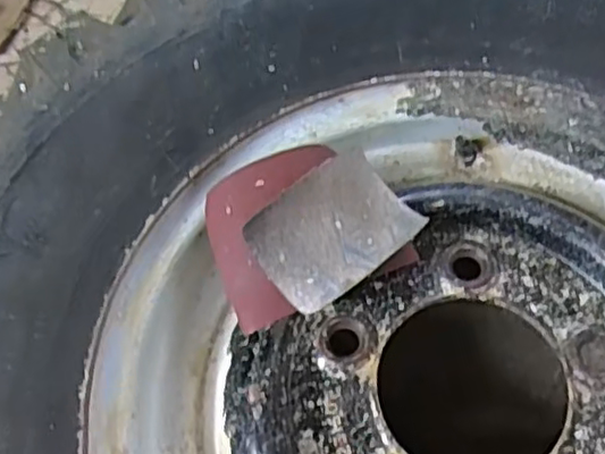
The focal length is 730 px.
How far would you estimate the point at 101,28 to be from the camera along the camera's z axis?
21.49 inches

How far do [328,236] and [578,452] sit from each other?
195 mm

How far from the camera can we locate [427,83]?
527 millimetres

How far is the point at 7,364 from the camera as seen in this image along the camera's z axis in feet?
1.322

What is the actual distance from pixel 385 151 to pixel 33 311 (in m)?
0.273

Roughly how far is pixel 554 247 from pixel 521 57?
5.65 inches

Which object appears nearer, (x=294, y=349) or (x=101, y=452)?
(x=101, y=452)

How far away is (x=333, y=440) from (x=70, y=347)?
0.526 ft

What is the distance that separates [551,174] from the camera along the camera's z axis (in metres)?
0.535

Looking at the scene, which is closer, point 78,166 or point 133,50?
point 78,166

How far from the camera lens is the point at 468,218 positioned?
492 millimetres

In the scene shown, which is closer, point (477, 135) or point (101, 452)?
point (101, 452)

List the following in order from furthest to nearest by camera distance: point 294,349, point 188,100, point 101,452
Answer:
point 188,100 > point 294,349 > point 101,452

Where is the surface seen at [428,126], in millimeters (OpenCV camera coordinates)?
(92, -73, 529)

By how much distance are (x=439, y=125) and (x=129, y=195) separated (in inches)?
8.84

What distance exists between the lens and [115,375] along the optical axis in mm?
431

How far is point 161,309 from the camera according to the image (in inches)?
18.18

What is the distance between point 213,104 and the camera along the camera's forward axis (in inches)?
19.80

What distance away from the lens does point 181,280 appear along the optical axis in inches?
19.05

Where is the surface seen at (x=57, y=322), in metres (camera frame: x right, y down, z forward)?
(-0.140, 0.055, 0.425)

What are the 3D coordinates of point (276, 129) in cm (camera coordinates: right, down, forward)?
(-1.8, -6.9, 51.6)

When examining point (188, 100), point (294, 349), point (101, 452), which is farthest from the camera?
point (188, 100)

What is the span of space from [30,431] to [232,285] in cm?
13.9
